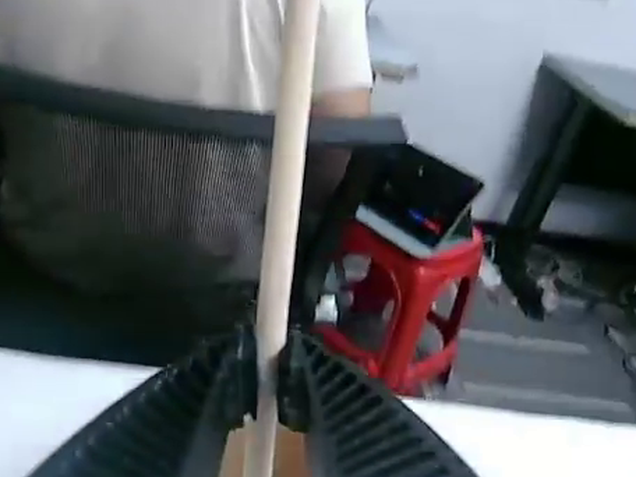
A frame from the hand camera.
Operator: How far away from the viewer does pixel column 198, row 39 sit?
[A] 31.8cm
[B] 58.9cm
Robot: B
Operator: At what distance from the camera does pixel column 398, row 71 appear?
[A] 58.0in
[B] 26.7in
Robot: A
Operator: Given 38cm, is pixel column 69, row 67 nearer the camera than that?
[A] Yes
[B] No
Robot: B
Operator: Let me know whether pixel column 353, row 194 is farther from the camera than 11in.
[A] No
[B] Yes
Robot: B
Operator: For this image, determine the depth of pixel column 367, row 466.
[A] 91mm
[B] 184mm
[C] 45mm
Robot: A
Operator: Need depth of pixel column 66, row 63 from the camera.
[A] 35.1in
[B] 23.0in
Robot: B
